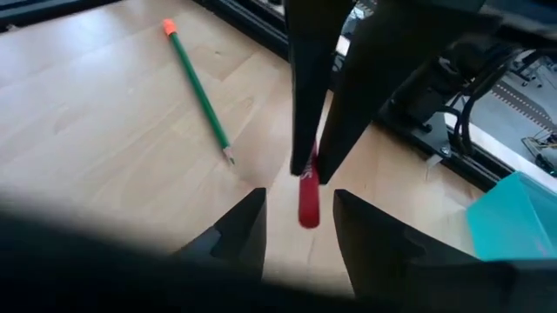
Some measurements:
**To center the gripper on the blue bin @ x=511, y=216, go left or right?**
right

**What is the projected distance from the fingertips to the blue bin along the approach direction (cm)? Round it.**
14cm

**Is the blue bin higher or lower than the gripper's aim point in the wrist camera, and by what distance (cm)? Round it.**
down: 9cm

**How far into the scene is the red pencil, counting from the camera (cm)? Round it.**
11cm

